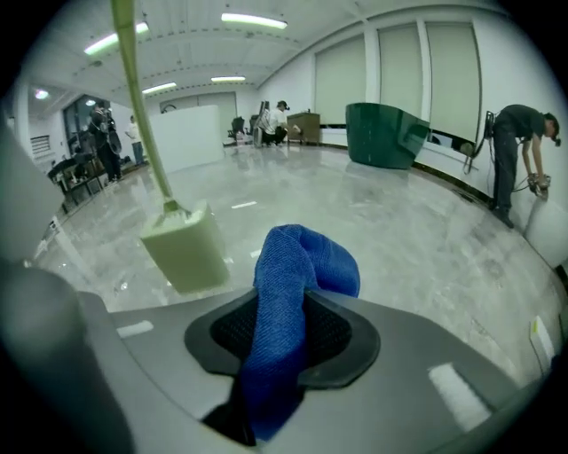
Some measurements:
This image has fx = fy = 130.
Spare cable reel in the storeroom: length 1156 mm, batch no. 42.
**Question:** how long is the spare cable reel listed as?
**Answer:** It's listed as 1156 mm long.

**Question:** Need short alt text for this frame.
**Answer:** Fisheye wrist-camera view of a bright room with people working

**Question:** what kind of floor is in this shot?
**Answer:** Shiny, pale marble-look floor

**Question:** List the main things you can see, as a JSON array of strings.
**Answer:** ["blue cloth", "pale green block-shaped object with a long handle", "dark green tub-like container", "people", "window blinds", "ceiling lights", "wooden cabinet", "white partition"]

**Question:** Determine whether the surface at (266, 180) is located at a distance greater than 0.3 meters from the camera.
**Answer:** yes

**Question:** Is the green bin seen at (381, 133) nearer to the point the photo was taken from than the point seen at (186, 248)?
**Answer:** no

